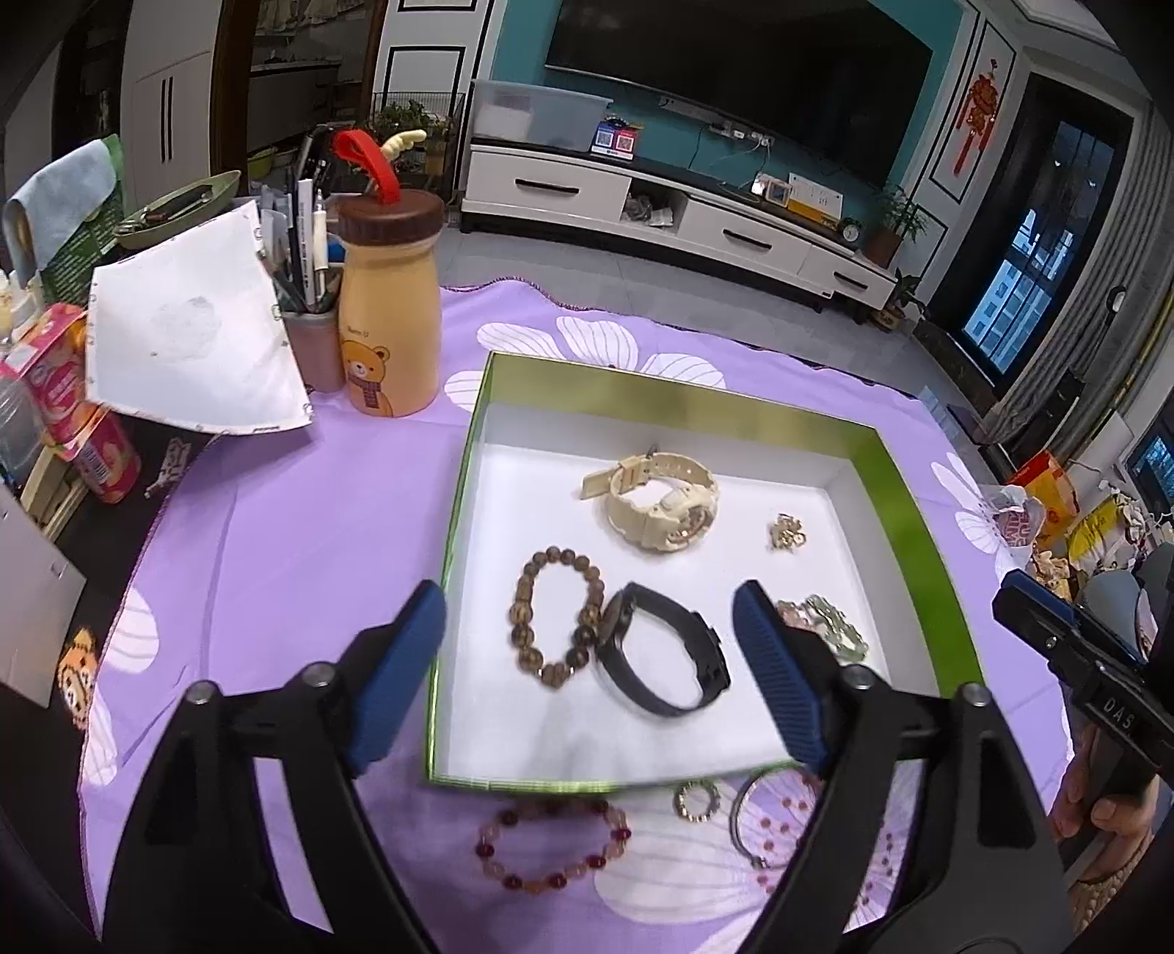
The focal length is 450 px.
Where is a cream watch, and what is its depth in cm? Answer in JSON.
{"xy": [670, 525], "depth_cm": 23.6}
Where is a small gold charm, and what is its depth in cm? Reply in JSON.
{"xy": [789, 534], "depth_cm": 27.4}
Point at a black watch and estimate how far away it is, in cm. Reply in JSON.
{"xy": [703, 643], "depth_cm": 21.1}
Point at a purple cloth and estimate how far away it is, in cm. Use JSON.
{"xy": [291, 541], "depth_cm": 20.5}
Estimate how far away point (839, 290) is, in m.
1.797
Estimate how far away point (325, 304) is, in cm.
23.7
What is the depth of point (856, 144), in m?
1.414
